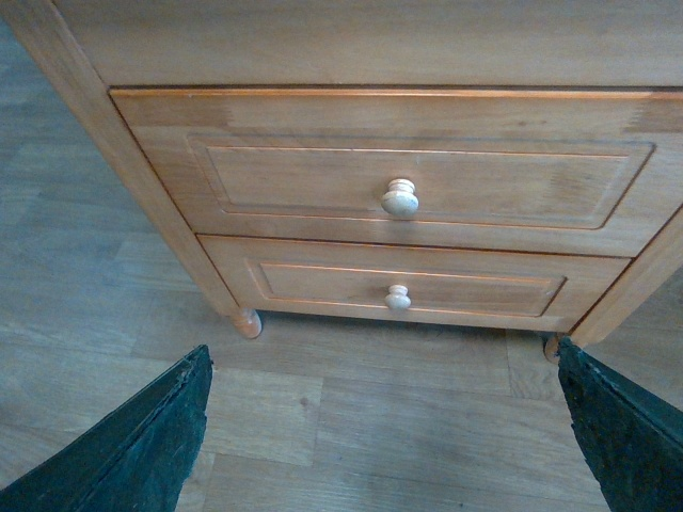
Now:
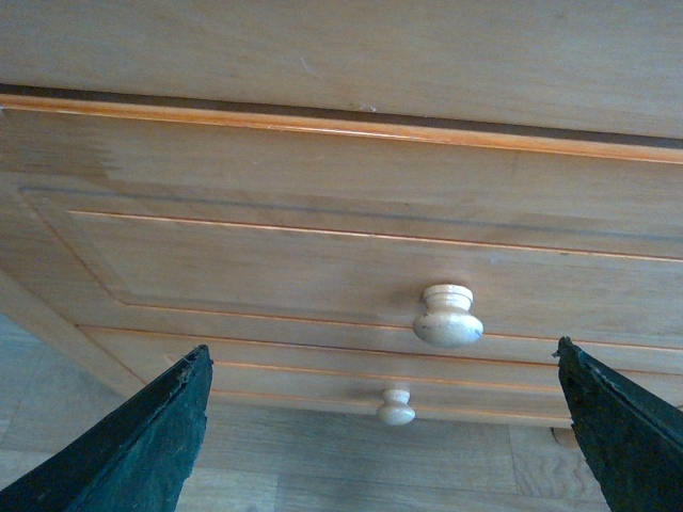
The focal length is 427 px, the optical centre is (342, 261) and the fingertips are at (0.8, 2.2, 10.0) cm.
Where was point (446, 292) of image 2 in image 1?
[398, 183]
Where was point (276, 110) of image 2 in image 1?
[300, 86]
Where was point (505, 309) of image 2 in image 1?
[439, 198]
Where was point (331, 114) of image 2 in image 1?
[323, 86]
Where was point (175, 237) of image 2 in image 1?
[257, 158]
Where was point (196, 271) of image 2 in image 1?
[267, 182]
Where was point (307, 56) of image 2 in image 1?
[310, 62]
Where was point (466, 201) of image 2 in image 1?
[392, 124]
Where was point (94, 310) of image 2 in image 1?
[208, 219]
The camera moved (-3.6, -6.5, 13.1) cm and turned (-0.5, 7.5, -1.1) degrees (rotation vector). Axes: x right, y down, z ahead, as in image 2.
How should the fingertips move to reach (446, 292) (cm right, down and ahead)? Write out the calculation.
Same point in image 1: (398, 183)
Lens distortion: small
With the camera's turn undone = (398, 183) rotated by (0.5, -7.5, 1.1) degrees = (343, 180)
Disparity in y = 180 - 292 = -112 px
Pixels from centre = 180 - 261 = -81 px
Depth = (focal length * move down - pixels from centre * move ahead) / disparity = (427 * (-6.5) - (-81) * 13.1) / (-112) = (-2775.5 - (-1061.1)) / (-112) = -1714.4 / (-112) = 15.3 cm
Right of the camera = (x - centre x) * depth / focal length = (446 - 342) * 15.3 / 427 = 3.7 cm
Down from the camera = (y - centre y) * depth / focal length = (292 - 261) * 15.3 / 427 = 1.1 cm
From the fingertips = (right, down, depth) - fingertips = (3.7, 1.1, 15.3) - (0.8, 2.2, 10.0) = (2.9, -1.1, 5.3) cm
Would the fingertips close on that exact spot? no
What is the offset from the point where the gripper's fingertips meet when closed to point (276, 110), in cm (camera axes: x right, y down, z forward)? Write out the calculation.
Same point in image 1: (300, 86)
Lens distortion: small, but the parallax is too slight for a reliable depth
Depth ≈ 9.8 cm
Right of the camera = (x - centre x) * depth / focal length = (276 - 342) * 9.8 / 427 = -1.5 cm
Down from the camera = (y - centre y) * depth / focal length = (110 - 261) * 9.8 / 427 = -3.5 cm
From the fingertips = (right, down, depth) - fingertips = (-1.5, -3.5, 9.8) - (0.8, 2.2, 10.0) = (-2.3, -5.7, -0.2) cm
Would the fingertips close on that exact spot? no
